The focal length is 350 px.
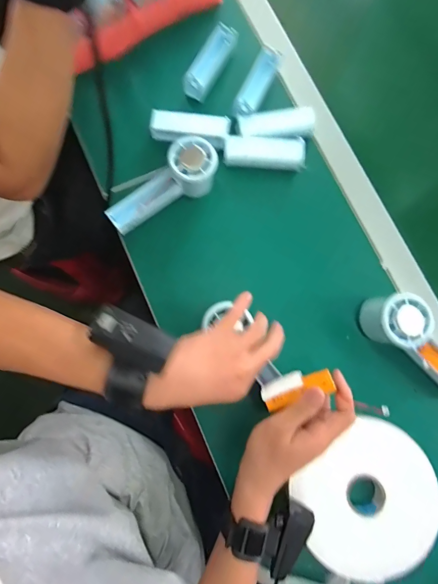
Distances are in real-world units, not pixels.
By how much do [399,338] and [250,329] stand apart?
0.533ft

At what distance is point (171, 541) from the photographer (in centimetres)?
40.7

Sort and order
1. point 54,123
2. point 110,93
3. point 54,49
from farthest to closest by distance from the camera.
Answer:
point 110,93 → point 54,123 → point 54,49

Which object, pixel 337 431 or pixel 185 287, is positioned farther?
pixel 185 287

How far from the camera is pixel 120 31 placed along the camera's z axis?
0.449 m

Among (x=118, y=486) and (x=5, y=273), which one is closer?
(x=118, y=486)

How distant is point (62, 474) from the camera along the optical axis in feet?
1.090

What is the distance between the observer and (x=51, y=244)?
65.0cm

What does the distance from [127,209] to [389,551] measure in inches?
19.05

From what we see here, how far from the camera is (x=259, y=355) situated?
1.204 feet

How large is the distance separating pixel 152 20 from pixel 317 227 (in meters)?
0.382

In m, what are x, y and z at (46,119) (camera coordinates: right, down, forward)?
(-0.180, -0.180, 0.346)

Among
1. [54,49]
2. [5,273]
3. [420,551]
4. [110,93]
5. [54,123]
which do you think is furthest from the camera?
[5,273]

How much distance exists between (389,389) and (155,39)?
618 mm

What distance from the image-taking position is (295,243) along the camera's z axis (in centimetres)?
55.0

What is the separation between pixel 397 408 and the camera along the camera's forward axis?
46.9cm

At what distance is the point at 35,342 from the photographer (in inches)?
11.43

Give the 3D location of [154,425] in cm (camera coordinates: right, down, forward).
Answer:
(-9.9, 20.2, 53.5)

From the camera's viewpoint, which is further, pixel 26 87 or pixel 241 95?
pixel 241 95

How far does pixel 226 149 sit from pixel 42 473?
41.1 centimetres

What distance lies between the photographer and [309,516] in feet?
1.213

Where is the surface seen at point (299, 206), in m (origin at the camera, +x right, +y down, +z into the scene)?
(0.122, -0.133, 0.535)

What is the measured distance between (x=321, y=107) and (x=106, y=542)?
1.873 ft
